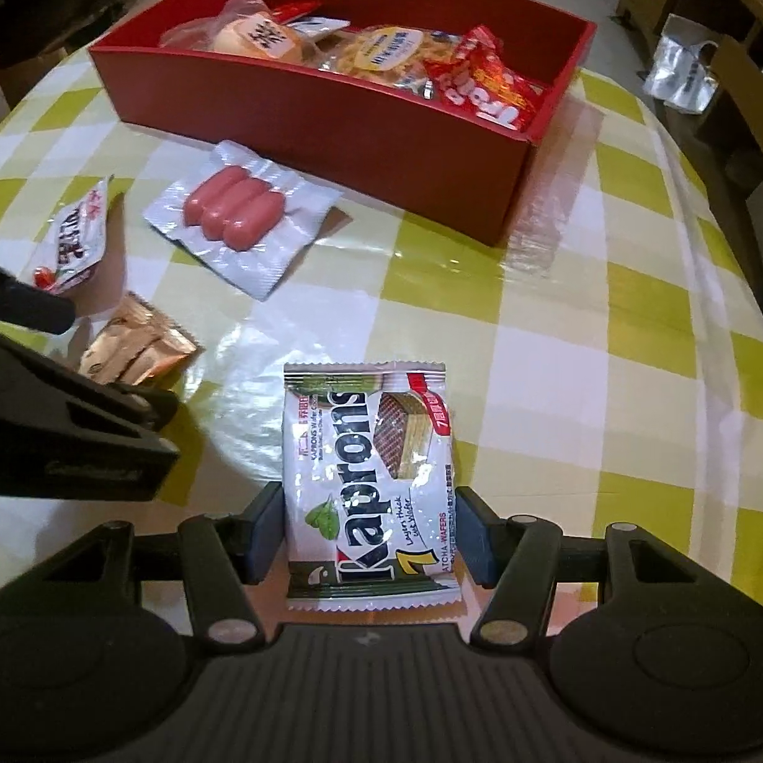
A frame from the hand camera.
farther from lens, the sausage pack @ (244,213) or the wafer packet @ (368,433): The sausage pack
the wafer packet @ (368,433) maximum length: 7.6 cm
the wafer packet @ (368,433) physical width: 5.0 cm
